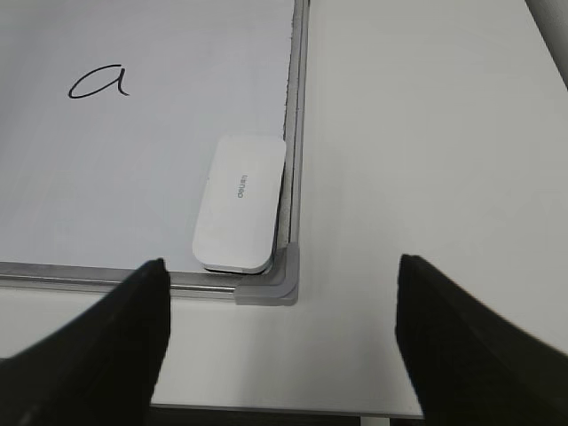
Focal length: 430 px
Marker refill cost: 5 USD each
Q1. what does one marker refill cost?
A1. One marker refill costs 5 USD.

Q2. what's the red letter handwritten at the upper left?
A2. It's black, not red: an "a".

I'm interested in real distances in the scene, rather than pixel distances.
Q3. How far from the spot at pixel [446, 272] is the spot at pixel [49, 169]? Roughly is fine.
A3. About 0.35 metres

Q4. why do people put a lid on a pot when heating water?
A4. The lid traps heat and steam, so the water boils sooner.

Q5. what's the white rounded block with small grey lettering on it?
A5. It looks like a whiteboard eraser.

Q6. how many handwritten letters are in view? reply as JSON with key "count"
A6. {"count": 1}

